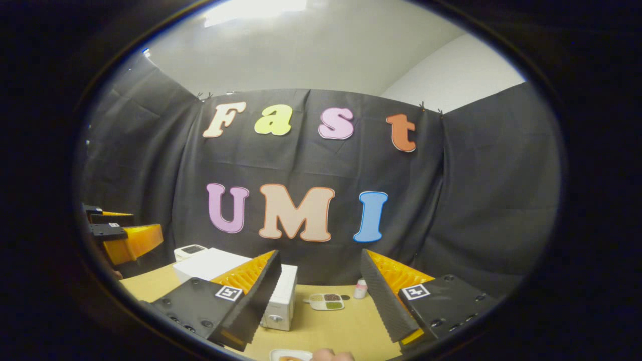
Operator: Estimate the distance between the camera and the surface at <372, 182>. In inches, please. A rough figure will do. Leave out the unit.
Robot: 32
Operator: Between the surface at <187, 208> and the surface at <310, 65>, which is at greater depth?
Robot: surface at <310, 65>
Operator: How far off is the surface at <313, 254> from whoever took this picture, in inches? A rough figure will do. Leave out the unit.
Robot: 31
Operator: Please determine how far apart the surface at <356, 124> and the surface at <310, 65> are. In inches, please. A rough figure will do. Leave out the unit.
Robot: 65
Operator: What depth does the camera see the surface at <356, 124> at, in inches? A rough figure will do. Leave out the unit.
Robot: 34
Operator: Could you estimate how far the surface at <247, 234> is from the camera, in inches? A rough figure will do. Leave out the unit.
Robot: 30
